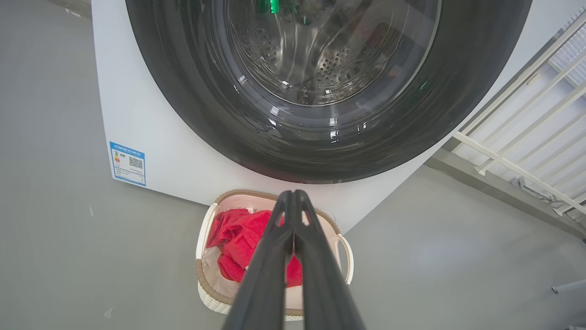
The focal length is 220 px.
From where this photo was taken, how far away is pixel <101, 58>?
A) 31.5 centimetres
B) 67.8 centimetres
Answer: A)
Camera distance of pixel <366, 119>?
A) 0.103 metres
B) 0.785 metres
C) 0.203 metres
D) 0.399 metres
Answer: D)
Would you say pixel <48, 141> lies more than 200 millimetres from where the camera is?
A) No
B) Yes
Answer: B)
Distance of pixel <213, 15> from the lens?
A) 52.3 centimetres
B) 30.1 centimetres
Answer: B)
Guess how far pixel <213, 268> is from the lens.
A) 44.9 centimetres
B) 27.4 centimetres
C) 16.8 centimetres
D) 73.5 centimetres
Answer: A)
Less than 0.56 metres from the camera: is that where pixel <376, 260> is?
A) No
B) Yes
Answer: A)
